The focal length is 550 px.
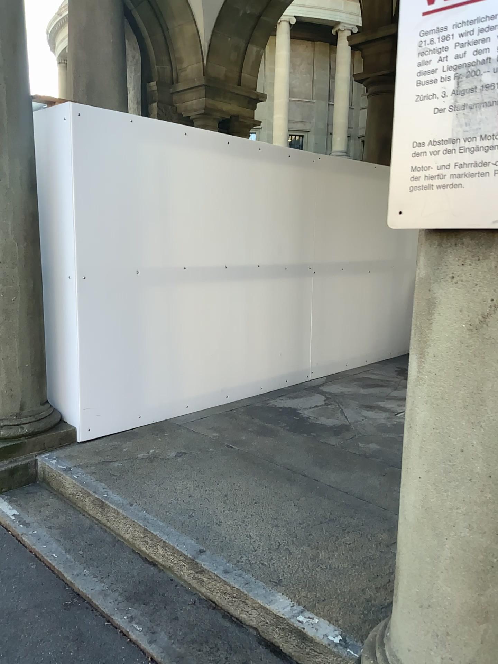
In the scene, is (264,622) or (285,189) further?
(285,189)

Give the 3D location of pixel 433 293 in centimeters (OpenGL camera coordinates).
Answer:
(43, 7, -129)

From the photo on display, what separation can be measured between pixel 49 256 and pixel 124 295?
535 mm

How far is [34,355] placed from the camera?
347cm

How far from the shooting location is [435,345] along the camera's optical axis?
129 cm

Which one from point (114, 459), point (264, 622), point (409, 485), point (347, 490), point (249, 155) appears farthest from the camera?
point (249, 155)

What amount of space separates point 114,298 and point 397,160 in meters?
2.66

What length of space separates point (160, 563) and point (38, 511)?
90 centimetres

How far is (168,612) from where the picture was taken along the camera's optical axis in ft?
7.34

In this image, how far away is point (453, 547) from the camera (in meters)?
1.29

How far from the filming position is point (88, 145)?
3.38 meters

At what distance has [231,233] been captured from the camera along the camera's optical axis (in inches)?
170

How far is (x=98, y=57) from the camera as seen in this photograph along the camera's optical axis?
3.54m

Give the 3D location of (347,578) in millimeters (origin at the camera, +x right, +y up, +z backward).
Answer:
(402, -1023, -2221)

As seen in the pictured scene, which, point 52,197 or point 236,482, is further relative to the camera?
point 52,197

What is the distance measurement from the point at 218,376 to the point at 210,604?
226cm

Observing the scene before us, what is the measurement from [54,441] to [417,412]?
2753 mm

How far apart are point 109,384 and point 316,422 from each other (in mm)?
1511

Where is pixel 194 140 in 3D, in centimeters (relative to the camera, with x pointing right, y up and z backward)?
(-38, 133, -397)

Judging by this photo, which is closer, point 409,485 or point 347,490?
point 409,485

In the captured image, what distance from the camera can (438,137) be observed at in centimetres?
119

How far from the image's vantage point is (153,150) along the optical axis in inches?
146

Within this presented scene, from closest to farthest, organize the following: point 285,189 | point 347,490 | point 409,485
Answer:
point 409,485, point 347,490, point 285,189
